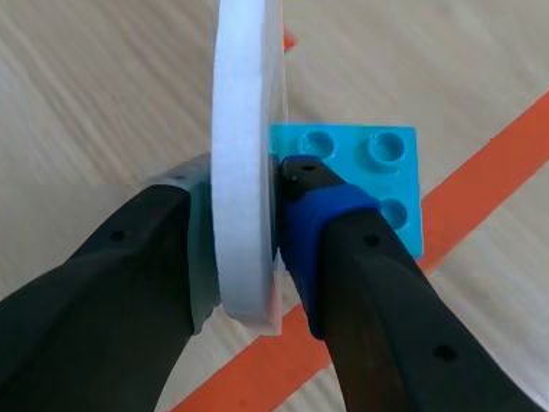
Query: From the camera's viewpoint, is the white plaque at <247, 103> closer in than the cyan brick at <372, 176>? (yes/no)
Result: yes
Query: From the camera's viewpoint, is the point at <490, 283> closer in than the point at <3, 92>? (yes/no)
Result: yes
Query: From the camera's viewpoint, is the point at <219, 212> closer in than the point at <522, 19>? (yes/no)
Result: yes
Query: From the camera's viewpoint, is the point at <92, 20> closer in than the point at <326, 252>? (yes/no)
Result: no
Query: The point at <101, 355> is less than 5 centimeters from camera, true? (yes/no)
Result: no
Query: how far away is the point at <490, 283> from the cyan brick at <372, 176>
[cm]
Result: 7.6 centimeters
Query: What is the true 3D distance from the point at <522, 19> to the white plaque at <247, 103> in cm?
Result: 18.7 centimeters
